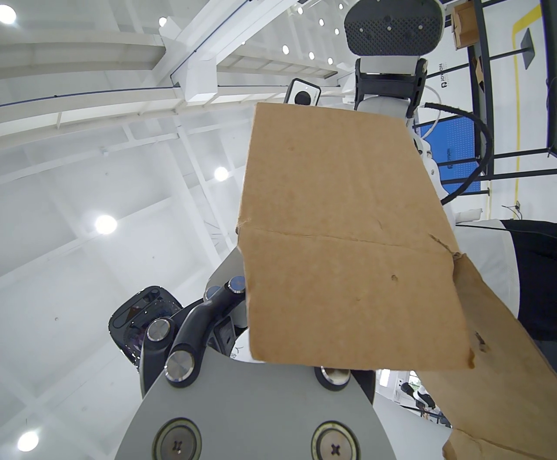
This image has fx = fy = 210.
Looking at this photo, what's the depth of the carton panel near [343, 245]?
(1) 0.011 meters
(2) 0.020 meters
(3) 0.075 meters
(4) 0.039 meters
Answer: (3)
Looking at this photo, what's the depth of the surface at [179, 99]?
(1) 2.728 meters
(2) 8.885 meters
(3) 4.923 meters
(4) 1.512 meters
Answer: (1)
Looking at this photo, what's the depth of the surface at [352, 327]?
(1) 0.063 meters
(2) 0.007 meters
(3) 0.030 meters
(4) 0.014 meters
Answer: (1)
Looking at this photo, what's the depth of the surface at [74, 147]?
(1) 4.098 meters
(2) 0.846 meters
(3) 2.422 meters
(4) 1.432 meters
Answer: (3)
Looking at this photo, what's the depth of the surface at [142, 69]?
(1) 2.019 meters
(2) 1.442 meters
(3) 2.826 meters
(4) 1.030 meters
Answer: (3)
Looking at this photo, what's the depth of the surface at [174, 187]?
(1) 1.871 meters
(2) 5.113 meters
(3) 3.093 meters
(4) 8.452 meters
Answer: (3)
